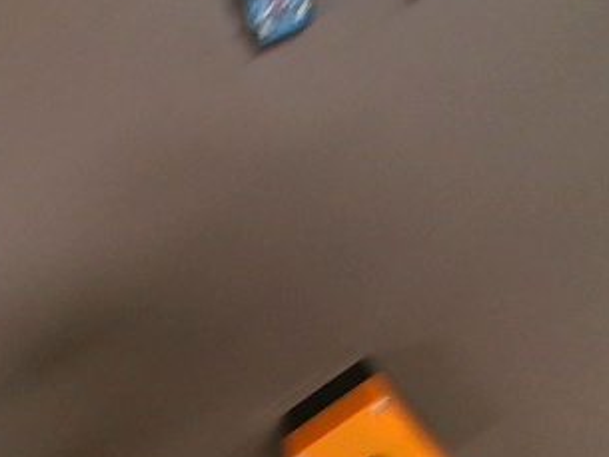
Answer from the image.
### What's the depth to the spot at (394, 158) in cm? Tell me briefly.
I'd estimate 49.3 cm.

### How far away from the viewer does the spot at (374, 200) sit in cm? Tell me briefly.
49.8 cm or so.

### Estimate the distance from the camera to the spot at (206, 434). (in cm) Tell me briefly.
That's 52.6 cm.

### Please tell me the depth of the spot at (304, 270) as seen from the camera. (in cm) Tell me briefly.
It's about 50.4 cm away.

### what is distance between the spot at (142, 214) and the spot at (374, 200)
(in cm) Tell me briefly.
Close to 14.6 cm.

